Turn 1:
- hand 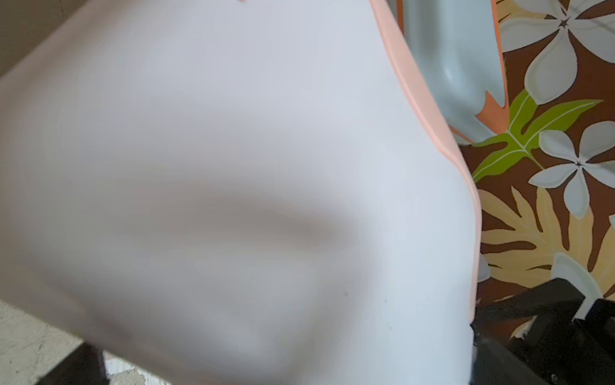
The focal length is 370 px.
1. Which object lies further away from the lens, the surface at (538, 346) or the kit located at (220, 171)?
the surface at (538, 346)
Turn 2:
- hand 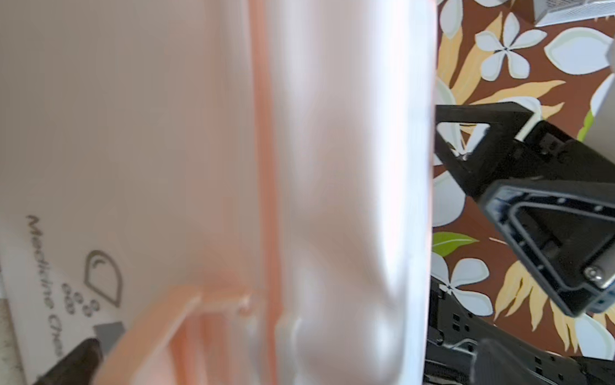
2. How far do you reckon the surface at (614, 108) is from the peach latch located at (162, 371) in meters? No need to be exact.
0.26 metres
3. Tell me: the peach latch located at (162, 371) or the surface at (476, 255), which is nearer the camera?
the peach latch located at (162, 371)
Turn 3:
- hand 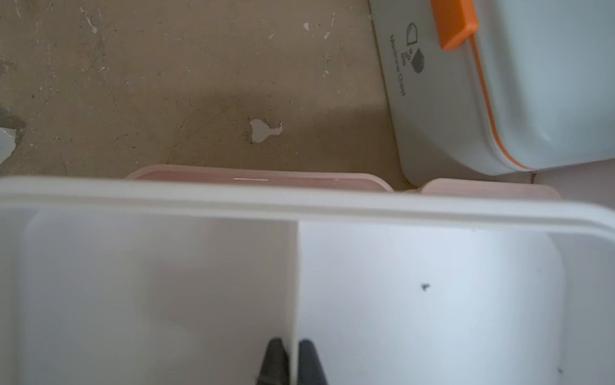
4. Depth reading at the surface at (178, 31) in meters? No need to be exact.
0.32 metres
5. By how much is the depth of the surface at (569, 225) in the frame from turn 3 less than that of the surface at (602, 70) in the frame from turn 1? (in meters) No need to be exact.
0.55 metres
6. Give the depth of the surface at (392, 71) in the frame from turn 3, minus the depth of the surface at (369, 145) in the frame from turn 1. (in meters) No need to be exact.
0.22 metres
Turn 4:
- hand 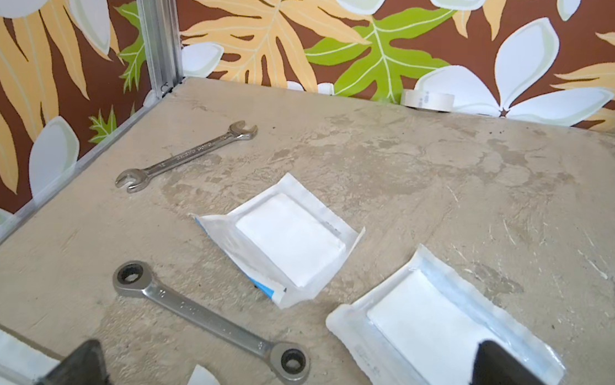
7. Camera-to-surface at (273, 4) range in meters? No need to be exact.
0.47 metres
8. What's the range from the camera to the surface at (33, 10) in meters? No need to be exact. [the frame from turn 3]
0.29 metres
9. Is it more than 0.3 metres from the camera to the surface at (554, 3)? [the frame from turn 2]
yep
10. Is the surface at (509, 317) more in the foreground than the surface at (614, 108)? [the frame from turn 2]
nope
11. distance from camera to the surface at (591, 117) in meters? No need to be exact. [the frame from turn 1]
0.63 metres
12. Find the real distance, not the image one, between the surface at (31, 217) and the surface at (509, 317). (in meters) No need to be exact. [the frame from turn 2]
0.76 metres
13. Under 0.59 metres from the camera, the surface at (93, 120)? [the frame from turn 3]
yep
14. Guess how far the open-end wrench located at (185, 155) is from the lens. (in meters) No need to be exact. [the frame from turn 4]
0.35 metres
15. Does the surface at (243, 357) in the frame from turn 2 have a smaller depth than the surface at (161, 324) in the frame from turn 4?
yep
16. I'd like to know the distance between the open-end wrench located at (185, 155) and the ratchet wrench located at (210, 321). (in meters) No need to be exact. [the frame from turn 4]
0.17 metres
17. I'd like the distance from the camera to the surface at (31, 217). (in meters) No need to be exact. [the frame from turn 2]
0.12 metres
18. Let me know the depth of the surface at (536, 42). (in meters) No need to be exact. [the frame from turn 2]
0.58 metres
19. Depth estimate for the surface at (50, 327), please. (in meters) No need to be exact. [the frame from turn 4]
0.22 metres
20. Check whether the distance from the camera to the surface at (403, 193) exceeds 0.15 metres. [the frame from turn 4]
yep
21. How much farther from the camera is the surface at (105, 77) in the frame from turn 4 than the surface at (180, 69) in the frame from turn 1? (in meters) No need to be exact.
0.36 metres
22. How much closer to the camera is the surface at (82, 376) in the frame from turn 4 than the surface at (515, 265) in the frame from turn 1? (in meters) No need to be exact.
0.62 metres
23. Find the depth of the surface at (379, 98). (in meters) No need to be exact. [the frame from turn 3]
0.36 metres
